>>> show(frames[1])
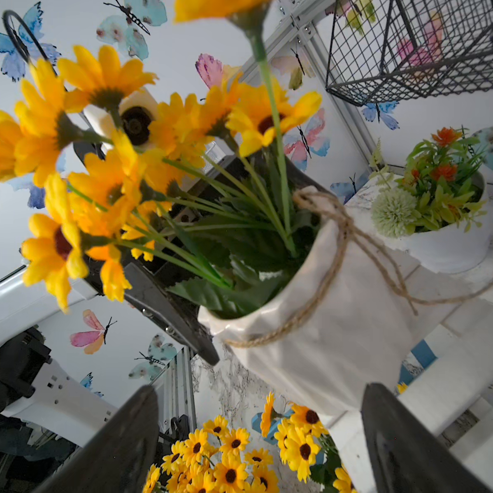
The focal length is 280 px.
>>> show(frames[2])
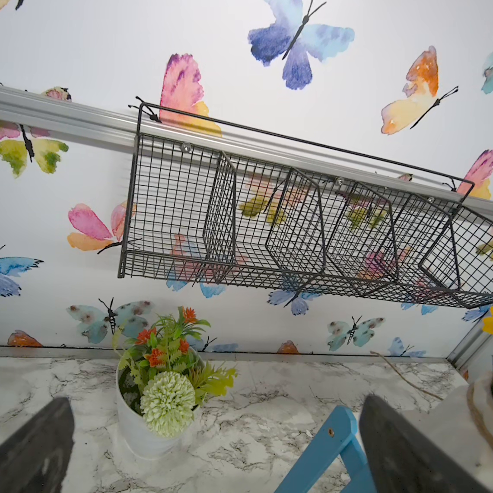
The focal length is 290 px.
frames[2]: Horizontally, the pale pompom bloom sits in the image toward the left.
